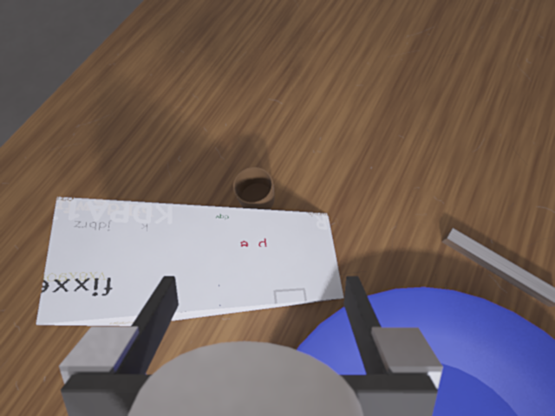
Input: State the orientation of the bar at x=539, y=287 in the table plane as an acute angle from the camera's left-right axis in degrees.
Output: 37
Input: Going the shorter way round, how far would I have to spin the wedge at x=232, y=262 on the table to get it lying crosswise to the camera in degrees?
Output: 7
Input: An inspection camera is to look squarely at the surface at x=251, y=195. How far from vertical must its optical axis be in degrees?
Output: 0
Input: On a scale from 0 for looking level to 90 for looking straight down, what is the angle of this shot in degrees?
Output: 68
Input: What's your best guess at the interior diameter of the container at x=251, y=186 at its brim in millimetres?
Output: 32
